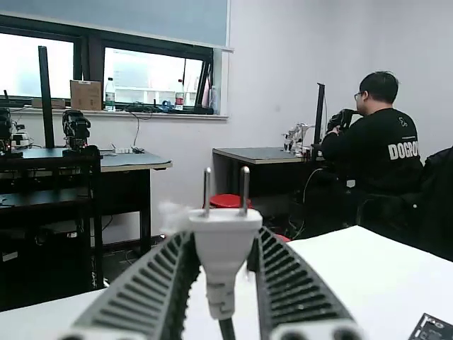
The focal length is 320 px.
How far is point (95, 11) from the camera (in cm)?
153.5
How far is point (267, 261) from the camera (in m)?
0.10
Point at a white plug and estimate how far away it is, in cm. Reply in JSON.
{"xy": [225, 233], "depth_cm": 10.7}
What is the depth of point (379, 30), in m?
2.21
